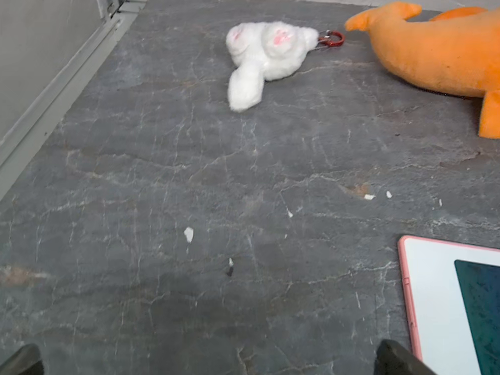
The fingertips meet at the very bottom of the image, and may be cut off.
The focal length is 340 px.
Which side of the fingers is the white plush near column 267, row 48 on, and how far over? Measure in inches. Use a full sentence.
With respect to the gripper tips, the lateral displacement of the white plush near column 267, row 48 is 2.1 inches right.
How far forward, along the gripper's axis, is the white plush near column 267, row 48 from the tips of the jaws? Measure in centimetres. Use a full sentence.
To be level with the white plush near column 267, row 48, the gripper must still advance 24.7 centimetres.
